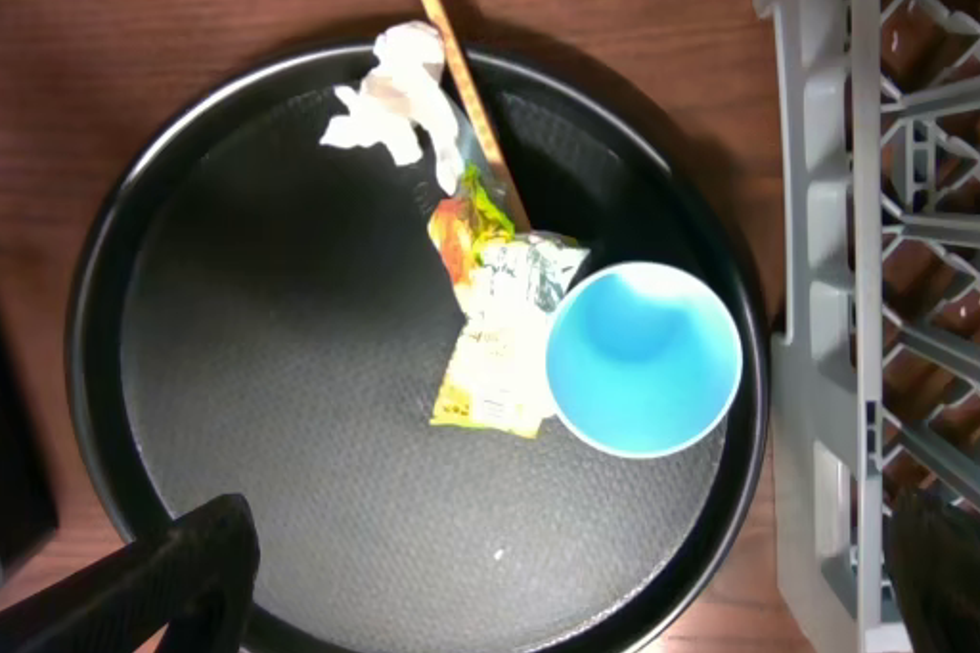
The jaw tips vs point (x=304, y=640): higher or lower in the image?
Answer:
higher
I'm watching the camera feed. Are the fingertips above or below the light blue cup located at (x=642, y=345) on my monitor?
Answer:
below
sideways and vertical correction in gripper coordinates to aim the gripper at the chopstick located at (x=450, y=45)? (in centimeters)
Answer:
left 5.4 centimeters / up 6.7 centimeters
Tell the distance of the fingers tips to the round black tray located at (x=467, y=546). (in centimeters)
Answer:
approx 27.8 centimeters
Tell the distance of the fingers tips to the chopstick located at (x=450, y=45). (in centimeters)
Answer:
approx 24.0 centimeters
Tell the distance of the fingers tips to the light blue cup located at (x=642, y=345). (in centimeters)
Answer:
approx 22.0 centimeters
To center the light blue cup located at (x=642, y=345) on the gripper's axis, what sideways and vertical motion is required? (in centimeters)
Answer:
right 3.4 centimeters / down 7.1 centimeters
